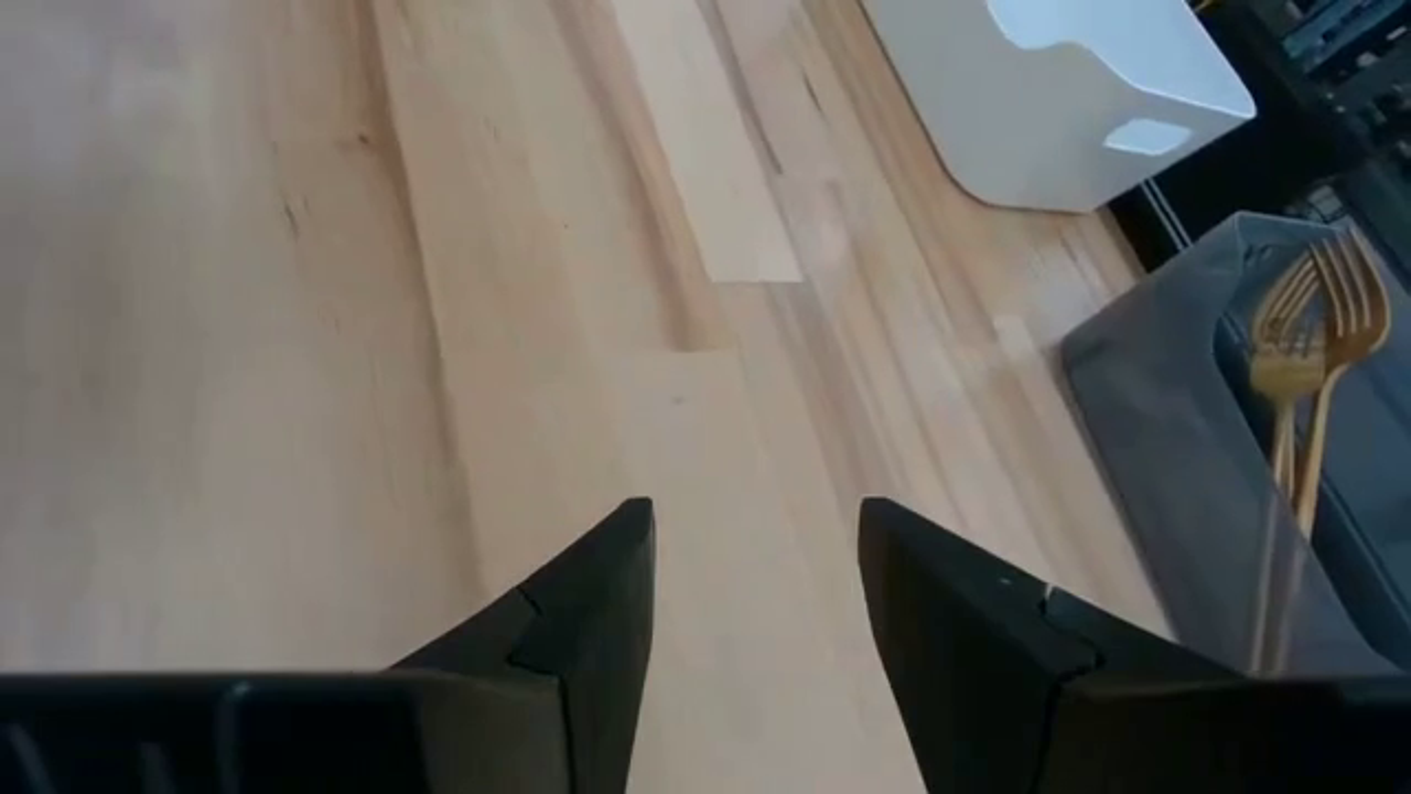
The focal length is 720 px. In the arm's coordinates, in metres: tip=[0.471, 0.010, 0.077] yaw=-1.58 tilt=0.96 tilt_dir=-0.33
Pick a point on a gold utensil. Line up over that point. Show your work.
Gold utensil: pixel (1345, 261)
Where the gripper would land: (599, 636)
Offset right in the picture ~ 0.300 m
Offset up in the picture ~ 0.172 m
Picture right, in the arm's axes = (cos(yaw), sin(yaw)) = (cos(-1.58), sin(-1.58)) = (-0.009, -1.000)
Picture up, in the arm's axes = (-sin(yaw), cos(yaw)) = (1.000, -0.009)
Move = offset right * picture right + offset up * picture up = 0.300 * (-0.009, -1.000) + 0.172 * (1.000, -0.009) = (0.169, -0.302) m
Goal = tip + move = (0.471, 0.010) + (0.169, -0.302) = (0.640, -0.292) m
Length of the move = sqrt(0.169**2 + (-0.302)**2) = 0.346 m
Lined up already (within 0.02 m)? 0.346 >= 0.02, so no
